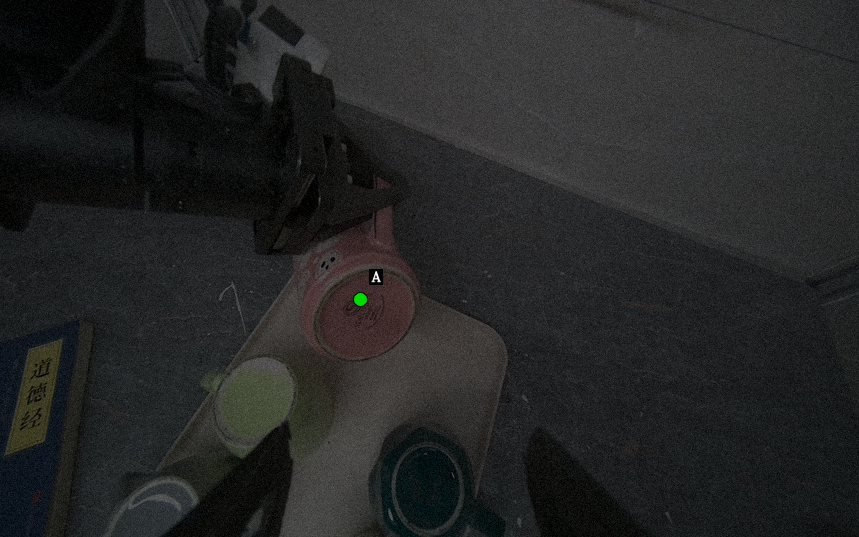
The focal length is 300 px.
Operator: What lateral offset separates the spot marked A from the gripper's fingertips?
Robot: left by 0.035 meters
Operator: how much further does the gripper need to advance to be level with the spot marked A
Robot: 0.101 meters
